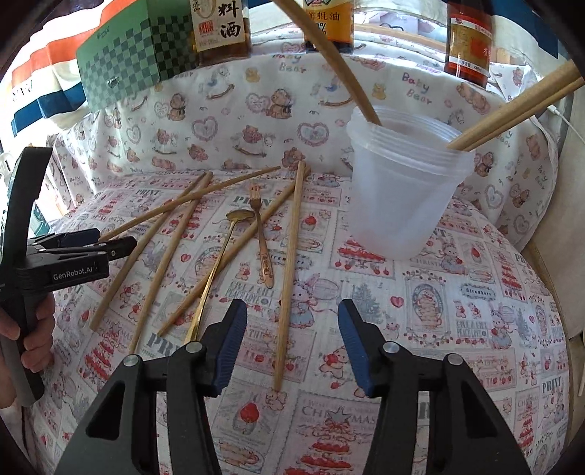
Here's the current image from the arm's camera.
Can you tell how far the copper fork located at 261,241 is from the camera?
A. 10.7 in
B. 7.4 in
B. 7.4 in
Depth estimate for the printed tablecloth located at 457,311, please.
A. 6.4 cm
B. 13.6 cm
B. 13.6 cm
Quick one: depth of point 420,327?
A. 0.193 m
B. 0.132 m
B. 0.132 m
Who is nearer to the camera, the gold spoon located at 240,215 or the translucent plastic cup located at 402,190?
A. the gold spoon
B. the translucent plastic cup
B. the translucent plastic cup
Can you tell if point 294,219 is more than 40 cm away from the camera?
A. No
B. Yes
A. No
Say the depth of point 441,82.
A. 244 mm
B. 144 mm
B. 144 mm
